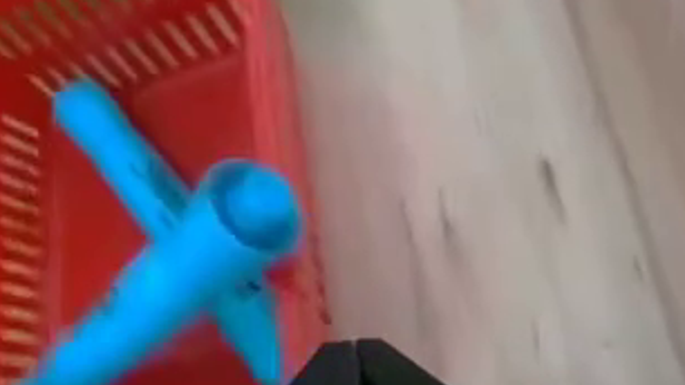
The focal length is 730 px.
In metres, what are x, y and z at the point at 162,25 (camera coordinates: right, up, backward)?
(-0.053, 0.048, -0.212)

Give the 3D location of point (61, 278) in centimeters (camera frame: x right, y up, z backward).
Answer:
(-8.7, -2.7, -21.7)

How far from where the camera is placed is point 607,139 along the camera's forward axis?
18.0 centimetres

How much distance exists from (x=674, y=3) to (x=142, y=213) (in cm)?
14.6

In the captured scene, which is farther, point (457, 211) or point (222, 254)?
point (457, 211)

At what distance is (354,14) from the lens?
0.714ft

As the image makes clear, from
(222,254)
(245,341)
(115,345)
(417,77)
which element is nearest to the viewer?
(222,254)

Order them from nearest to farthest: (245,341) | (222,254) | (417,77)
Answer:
(222,254) → (245,341) → (417,77)

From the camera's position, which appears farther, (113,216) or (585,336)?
(113,216)

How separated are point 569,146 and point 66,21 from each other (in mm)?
142

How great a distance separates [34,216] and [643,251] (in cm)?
17.3

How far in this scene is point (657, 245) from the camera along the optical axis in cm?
16.7

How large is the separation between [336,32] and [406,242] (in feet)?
0.228

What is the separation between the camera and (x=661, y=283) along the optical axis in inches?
6.46

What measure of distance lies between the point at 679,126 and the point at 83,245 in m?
0.167

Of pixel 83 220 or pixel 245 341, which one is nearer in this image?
pixel 245 341

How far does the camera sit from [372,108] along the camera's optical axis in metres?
0.205

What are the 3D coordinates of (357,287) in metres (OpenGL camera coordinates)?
(0.003, -0.025, -0.187)

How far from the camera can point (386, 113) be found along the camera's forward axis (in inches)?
7.98

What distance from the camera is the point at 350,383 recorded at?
8.7cm

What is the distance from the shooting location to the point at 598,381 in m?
0.161

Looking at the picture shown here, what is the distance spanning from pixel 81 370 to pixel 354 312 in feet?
0.225

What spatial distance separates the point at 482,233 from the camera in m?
0.182
